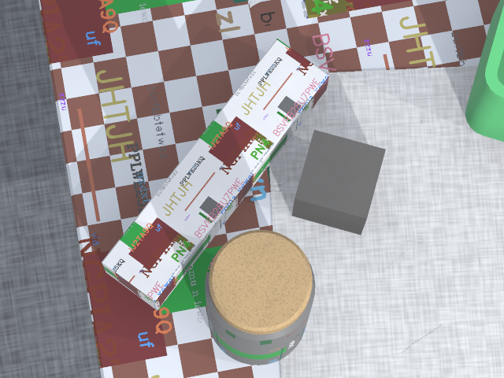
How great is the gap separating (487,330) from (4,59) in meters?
1.10

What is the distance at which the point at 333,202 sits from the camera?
39.35 inches

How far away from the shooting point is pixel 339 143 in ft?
3.31

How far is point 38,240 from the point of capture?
1.93 metres

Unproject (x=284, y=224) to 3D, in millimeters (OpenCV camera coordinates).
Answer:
(22, 24, 1045)

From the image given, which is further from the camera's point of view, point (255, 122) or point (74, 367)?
point (74, 367)

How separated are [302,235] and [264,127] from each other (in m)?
0.08

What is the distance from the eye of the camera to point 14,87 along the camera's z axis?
1.98 metres

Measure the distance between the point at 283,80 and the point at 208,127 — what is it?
0.06 metres

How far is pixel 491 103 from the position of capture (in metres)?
1.00

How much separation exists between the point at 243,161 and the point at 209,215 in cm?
4.3

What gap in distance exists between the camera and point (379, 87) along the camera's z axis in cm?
107.0

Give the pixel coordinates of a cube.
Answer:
(338, 182)

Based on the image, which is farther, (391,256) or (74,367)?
(74,367)

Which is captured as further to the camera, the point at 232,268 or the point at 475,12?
the point at 475,12

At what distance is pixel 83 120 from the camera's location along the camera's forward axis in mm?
1063

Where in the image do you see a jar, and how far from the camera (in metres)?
(259, 296), 0.898 metres

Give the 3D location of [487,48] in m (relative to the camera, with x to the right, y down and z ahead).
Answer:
(0.157, -0.094, 1.025)

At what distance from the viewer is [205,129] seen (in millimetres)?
1024
